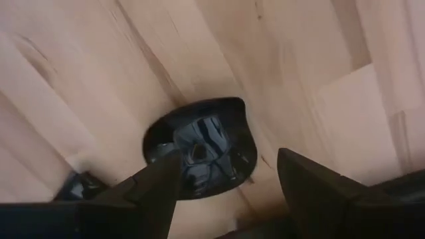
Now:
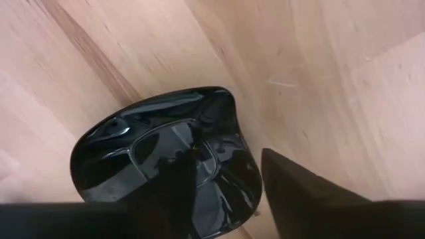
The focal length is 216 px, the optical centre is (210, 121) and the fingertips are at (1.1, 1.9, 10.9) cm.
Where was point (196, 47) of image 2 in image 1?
[222, 71]
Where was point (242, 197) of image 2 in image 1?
[243, 161]
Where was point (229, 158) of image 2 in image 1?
[238, 140]
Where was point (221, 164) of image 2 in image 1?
[232, 143]
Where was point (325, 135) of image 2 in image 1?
[298, 130]
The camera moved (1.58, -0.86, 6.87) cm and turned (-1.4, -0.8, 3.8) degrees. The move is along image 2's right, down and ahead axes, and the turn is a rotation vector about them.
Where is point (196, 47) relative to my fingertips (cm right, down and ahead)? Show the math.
In image 1: (222, 71)
Lens distortion: small
Corrected for the turn = (222, 71) rotated by (1.4, 0.8, -3.8) degrees = (222, 65)
Shift in x = 222 - 196 = 26 px
Pixels from centre = 222 - 210 = 12 px
Depth = (focal length × move right - pixels from centre × move ahead) / shift = (216 × 1.58 - 12 × 6.87) / 26 = (341.28 - 82.44) / 26 = 258.84 / 26 = 10.0 cm
Right of the camera = (x - centre x) × depth / focal length = (196 - 210) × 10.0 / 216 = -0.6 cm
Down from the camera = (y - centre y) × depth / focal length = (47 - 121) × 10.0 / 216 = -3.4 cm
From the fingertips = (right, down, depth) - fingertips = (-0.6, -3.4, 10.0) - (1.1, 1.9, 10.9) = (-1.7, -5.3, -0.9) cm
If I closed now, would that point be between the fingertips? no
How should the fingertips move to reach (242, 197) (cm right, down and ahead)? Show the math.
In image 1: (243, 161)
Lens distortion: small
Corrected for the turn = (243, 161) rotated by (1.4, 0.8, -3.8) degrees = (248, 153)
Shift in y = 153 - 197 = -44 px
Pixels from centre = 153 - 121 = 32 px
Depth = (focal length × move down - pixels from centre × move ahead) / shift = (216 × (-0.86) - 32 × 6.87) / (-44) = (-185.76 - 219.84) / (-44) = -405.6 / (-44) = 9.2 cm
Right of the camera = (x - centre x) × depth / focal length = (242 - 210) × 9.2 / 216 = 1.4 cm
Down from the camera = (y - centre y) × depth / focal length = (197 - 121) × 9.2 / 216 = 3.2 cm
From the fingertips = (right, down, depth) - fingertips = (1.4, 3.2, 9.2) - (1.1, 1.9, 10.9) = (0.3, 1.3, -1.7) cm
If I closed now, would that point be between the fingertips? yes
